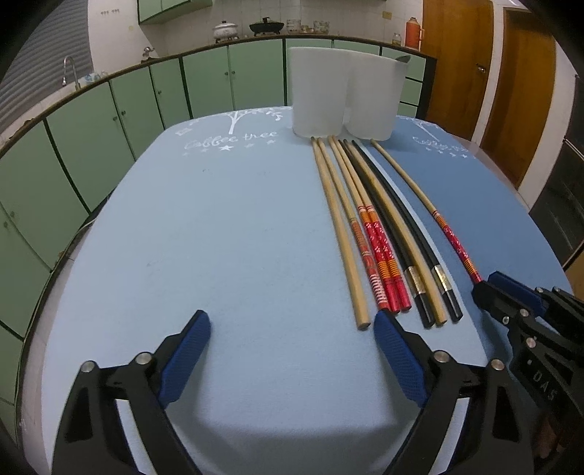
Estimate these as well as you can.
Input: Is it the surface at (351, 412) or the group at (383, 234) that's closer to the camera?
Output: surface at (351, 412)
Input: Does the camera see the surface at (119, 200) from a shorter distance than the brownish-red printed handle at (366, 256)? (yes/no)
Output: No.
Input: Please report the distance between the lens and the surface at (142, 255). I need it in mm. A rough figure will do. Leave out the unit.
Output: 147
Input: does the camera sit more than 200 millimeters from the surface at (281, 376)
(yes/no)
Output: No.
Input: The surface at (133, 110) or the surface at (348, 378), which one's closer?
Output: surface at (348, 378)
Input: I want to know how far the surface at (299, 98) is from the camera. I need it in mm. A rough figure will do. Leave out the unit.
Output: 226
